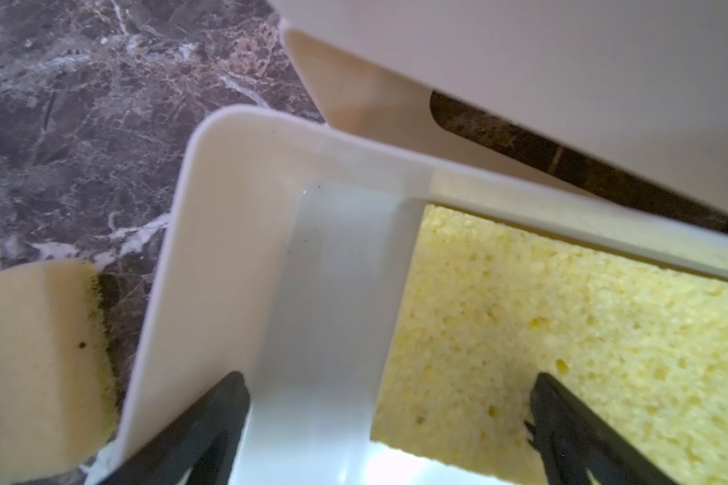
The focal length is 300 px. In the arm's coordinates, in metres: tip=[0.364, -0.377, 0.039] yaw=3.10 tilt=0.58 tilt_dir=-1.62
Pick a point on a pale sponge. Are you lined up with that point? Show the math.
Pale sponge: pixel (657, 341)
Spot straight below the gripper: (388, 387)
Offset right in the picture ~ 0.086 m
Offset up in the picture ~ 0.014 m
Picture right, in the arm's axes = (cos(yaw), sin(yaw)) = (cos(3.10), sin(3.10)) = (-0.999, 0.042)
Picture up, in the arm's axes = (-sin(yaw), cos(yaw)) = (-0.042, -0.999)
Move = offset right * picture right + offset up * picture up = 0.086 * (-0.999, 0.042) + 0.014 * (-0.042, -0.999) = (-0.087, -0.010) m
New position = tip + move = (0.364, -0.377) + (-0.087, -0.010) = (0.277, -0.387) m
Length of the move = sqrt((-0.087)**2 + (-0.010)**2) = 0.088 m
Lined up (within 0.02 m)? 0.088 >= 0.02, so no
